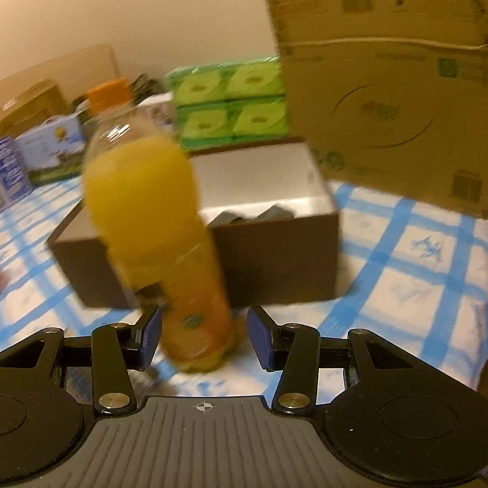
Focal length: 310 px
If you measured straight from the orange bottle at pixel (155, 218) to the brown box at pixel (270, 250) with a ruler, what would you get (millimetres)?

137 mm

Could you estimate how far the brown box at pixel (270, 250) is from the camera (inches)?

11.7 in

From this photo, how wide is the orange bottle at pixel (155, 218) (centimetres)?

7.8 cm

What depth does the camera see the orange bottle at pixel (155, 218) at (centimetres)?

20.4 cm

